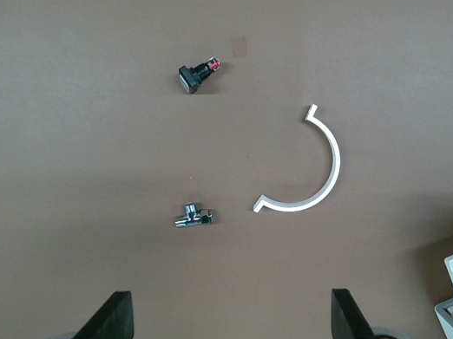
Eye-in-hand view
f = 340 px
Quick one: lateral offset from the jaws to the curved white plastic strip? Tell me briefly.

Around 2.6cm right.

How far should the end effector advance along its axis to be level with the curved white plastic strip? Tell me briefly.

38.4cm.

